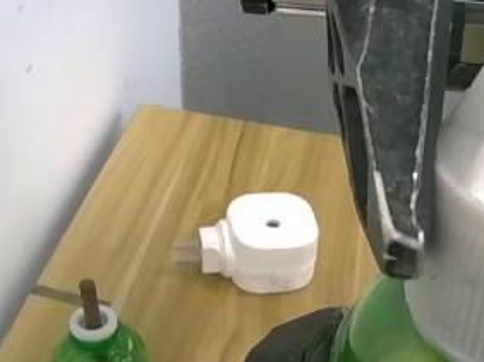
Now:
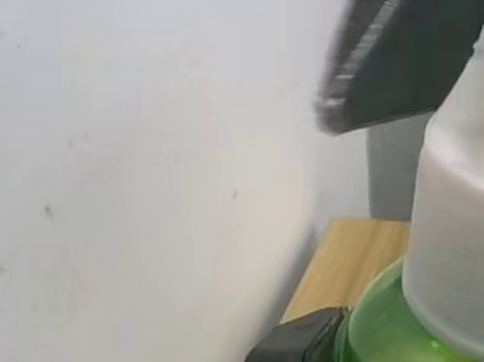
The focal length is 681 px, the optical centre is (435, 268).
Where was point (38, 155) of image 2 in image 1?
out of view
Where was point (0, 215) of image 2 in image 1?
out of view
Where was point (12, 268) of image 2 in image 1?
out of view
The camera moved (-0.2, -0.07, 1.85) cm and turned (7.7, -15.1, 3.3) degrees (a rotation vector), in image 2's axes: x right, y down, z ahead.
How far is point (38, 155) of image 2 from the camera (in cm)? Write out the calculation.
Same point in image 1: out of view, so can't triangulate
Estimated depth: about 28.3 cm
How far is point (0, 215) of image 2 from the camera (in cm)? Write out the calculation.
Same point in image 1: out of view, so can't triangulate
Estimated depth: about 26.5 cm
